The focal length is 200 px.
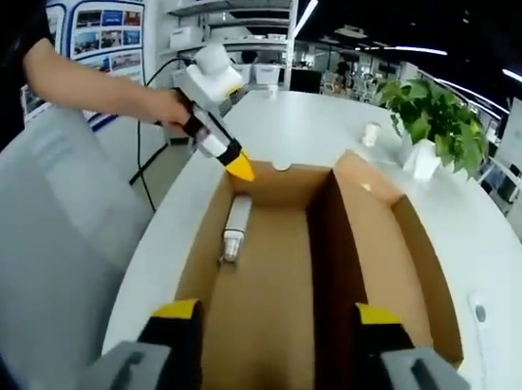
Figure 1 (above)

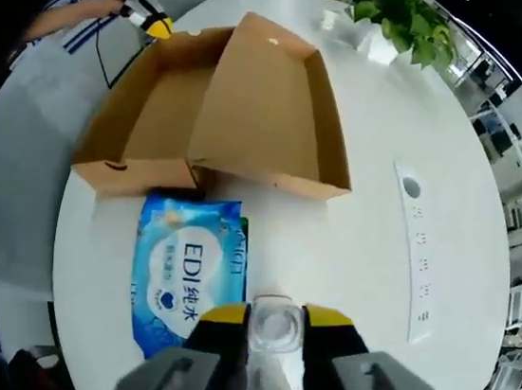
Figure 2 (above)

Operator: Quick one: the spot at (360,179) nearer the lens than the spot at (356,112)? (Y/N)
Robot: Y
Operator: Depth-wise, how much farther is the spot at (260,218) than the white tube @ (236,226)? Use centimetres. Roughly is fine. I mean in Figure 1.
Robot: The spot at (260,218) is farther by 5 centimeters.
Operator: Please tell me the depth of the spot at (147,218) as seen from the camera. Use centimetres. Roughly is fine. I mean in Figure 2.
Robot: 18 centimeters.
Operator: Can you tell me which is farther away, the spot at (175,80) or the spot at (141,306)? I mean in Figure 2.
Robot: The spot at (175,80) is more distant.
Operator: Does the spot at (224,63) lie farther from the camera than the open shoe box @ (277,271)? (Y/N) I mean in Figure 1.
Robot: N
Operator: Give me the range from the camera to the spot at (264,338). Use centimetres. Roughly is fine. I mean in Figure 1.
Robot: Close to 18 centimeters.
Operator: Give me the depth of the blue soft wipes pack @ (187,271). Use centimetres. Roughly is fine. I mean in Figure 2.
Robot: It's 17 centimeters away.
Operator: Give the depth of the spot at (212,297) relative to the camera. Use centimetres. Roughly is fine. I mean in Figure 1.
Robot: The spot at (212,297) sits about 22 centimeters away.
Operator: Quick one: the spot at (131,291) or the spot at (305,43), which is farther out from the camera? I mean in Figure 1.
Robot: Farther: the spot at (305,43)
